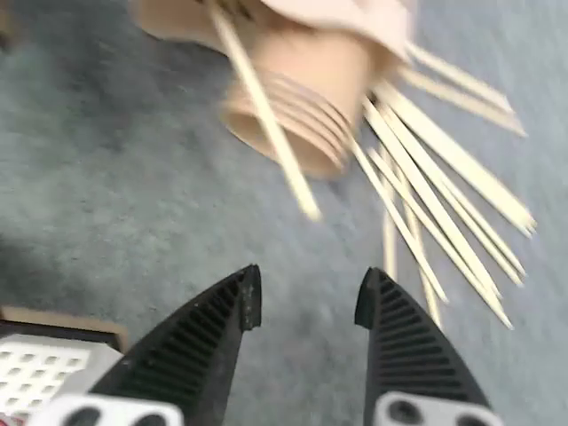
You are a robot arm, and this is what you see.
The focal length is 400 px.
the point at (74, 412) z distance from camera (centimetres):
7
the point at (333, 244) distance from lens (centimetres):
29
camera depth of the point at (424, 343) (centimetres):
9
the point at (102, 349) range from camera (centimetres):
23
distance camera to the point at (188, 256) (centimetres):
25
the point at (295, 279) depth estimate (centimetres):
28
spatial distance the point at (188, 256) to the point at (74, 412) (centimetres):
18
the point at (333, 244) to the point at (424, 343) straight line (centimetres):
19
